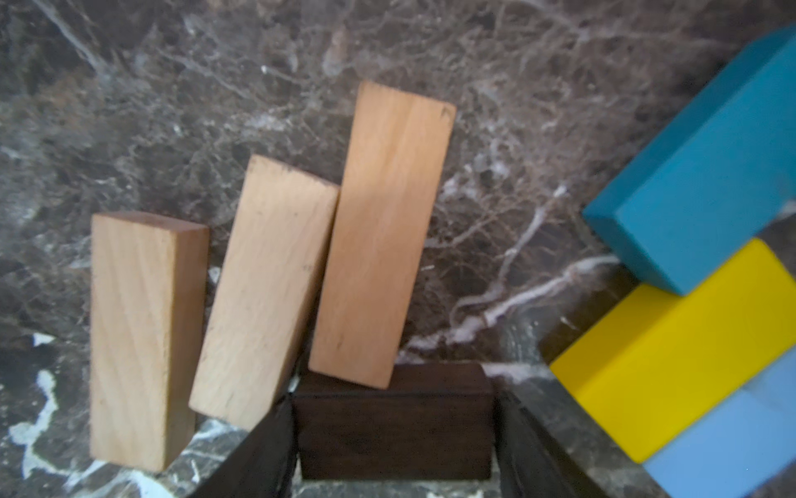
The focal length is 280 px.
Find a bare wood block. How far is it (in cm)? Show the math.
Pixel: (383, 233)
Edges: (341, 378), (409, 93)
Span in the image = √((409 − 341)² + (378 − 93)²) = 293 px
True span ≈ 7.4 cm
Distance = focal length × true span ÷ span in the image = 280 × 7.4 ÷ 293 = 7.1 cm
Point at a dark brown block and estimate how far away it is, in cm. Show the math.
Pixel: (387, 444)
Edges: (295, 422), (494, 421)
Span in the image = √((494 − 295)² + (422 − 421)²) = 199 px
True span ≈ 5.9 cm
Distance = focal length × true span ÷ span in the image = 280 × 5.9 ÷ 199 = 8.3 cm
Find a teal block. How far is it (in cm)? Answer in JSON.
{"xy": [706, 172], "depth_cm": 6.8}
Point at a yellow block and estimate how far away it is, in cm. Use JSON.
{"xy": [672, 357], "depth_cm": 7.6}
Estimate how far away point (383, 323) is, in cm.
7.8
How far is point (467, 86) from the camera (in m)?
0.081
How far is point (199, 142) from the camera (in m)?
0.086
